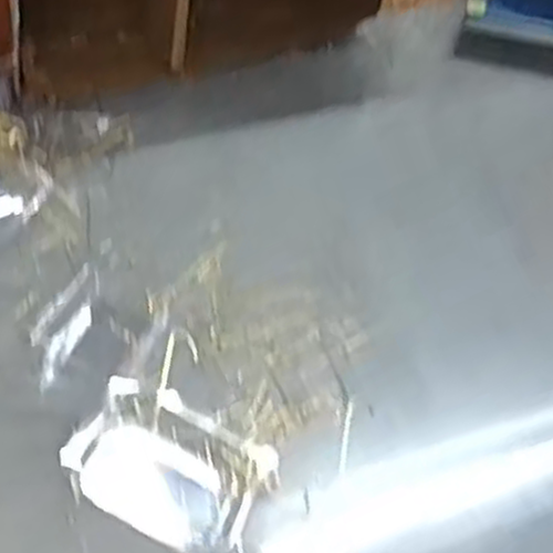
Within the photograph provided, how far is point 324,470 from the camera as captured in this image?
0.463 m

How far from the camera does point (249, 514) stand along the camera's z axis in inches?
17.40

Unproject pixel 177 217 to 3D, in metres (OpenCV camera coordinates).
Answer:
(-0.070, -0.042, 0.613)

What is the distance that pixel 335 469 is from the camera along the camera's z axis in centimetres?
46.5

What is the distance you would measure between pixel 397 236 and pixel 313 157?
0.376 ft

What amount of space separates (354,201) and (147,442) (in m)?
0.266

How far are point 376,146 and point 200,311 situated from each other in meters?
0.245

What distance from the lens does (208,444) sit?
464 millimetres

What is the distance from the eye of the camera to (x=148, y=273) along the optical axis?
561 millimetres

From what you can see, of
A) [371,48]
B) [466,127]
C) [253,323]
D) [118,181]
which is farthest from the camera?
[371,48]

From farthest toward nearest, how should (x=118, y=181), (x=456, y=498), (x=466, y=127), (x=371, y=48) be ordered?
(x=371, y=48)
(x=466, y=127)
(x=118, y=181)
(x=456, y=498)

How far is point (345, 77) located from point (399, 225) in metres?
0.224

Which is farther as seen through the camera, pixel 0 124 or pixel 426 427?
pixel 0 124

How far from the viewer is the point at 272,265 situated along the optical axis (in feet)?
1.896

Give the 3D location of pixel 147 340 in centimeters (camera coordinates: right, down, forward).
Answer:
(-7.7, 3.8, 51.8)

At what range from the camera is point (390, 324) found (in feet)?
1.810

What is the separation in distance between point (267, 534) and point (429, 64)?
550 millimetres

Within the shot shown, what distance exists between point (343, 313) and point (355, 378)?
0.051 m

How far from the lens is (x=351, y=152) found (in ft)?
2.305

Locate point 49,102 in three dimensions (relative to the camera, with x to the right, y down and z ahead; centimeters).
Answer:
(-18.6, -14.3, 69.8)

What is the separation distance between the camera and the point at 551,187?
0.693 m

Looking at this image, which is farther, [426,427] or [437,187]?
[437,187]
